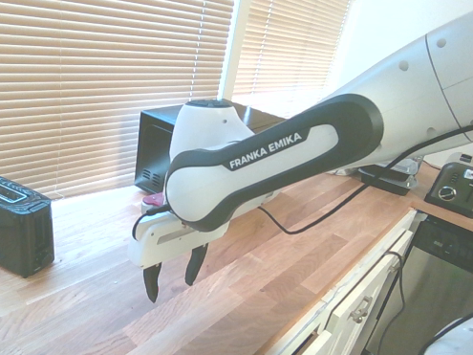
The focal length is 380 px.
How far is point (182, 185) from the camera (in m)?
0.433
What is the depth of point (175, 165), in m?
0.449
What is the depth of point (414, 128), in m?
0.334
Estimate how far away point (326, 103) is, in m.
0.349
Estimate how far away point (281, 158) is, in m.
0.373
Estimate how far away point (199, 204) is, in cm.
42.6
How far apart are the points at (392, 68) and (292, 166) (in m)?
0.122
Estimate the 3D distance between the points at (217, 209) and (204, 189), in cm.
2.6
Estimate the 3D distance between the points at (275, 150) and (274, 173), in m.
0.023
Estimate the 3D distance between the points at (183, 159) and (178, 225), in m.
0.176
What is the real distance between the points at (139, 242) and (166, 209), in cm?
6.3
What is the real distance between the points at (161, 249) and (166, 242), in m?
0.013
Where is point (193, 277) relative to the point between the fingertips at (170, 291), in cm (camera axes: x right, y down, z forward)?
4.1, -2.3, 1.1
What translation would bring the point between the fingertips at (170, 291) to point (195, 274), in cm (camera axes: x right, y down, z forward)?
4.5, -2.9, 1.1
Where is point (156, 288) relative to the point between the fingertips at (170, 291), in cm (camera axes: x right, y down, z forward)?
-2.0, -2.0, -5.5
